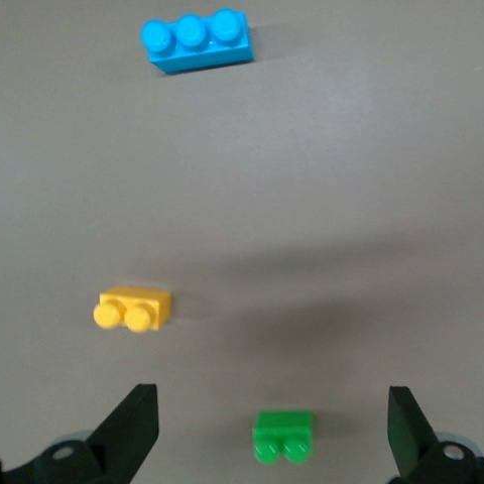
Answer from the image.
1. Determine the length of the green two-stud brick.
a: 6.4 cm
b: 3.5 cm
a
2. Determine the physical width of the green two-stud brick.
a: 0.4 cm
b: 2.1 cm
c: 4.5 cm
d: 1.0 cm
c
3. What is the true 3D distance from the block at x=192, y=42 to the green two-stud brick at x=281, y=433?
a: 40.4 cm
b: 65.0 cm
a
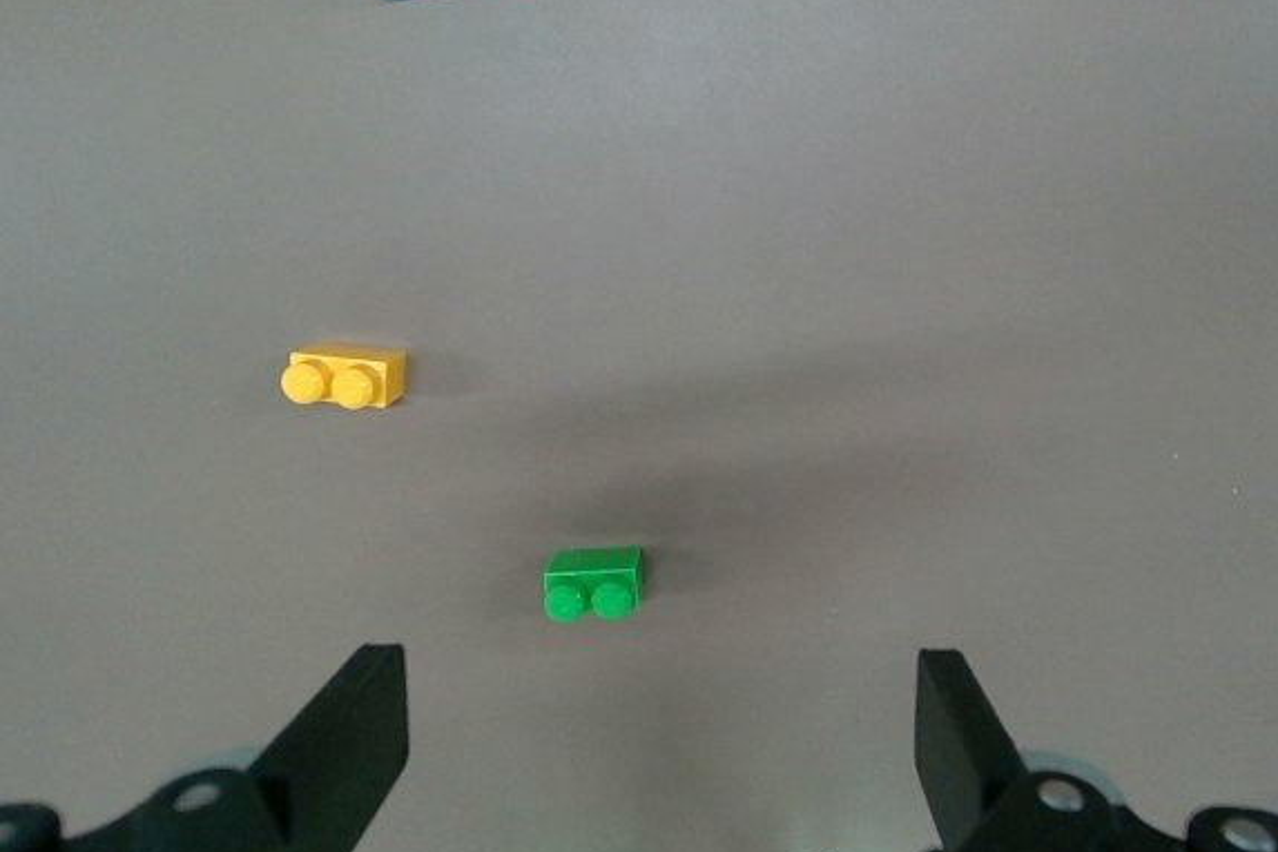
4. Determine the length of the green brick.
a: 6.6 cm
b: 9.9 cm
a
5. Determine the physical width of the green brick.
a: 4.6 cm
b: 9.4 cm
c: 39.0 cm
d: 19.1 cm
a
